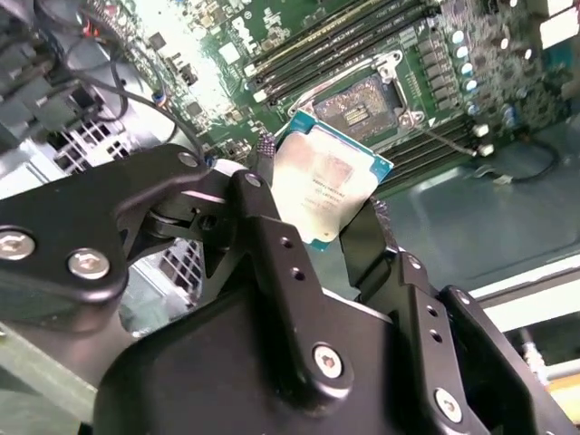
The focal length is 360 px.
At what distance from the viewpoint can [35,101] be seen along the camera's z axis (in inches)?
9.32

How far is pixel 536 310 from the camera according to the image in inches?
8.69

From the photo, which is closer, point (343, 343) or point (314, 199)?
point (343, 343)

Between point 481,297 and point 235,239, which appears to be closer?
point 235,239

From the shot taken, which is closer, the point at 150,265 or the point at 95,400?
the point at 95,400

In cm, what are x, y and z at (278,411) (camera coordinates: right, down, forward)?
(-0.2, 3.2, 5.8)

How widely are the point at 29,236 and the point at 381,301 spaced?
9.2 cm

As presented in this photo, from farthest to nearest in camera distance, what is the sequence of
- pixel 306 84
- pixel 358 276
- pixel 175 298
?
pixel 175 298 → pixel 306 84 → pixel 358 276

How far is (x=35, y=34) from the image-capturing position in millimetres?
232

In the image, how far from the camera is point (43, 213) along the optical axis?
0.066 metres

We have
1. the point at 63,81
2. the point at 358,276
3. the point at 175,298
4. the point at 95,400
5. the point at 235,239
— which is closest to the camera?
the point at 95,400

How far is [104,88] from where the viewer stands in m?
0.285

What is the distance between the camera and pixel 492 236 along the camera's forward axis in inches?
10.21

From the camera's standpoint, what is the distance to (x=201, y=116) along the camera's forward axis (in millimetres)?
317

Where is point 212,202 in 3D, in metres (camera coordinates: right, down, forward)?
(-0.021, -0.004, 0.102)

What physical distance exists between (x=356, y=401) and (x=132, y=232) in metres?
0.063

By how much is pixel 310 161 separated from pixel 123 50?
0.233 meters

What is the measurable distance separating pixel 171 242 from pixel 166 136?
0.267 meters

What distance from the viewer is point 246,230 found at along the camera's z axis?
91mm

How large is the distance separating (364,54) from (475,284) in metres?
0.190

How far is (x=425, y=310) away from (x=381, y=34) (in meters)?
0.248

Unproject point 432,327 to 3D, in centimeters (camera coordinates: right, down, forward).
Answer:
(3.5, 2.7, 8.7)

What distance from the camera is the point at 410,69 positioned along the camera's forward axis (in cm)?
29.0
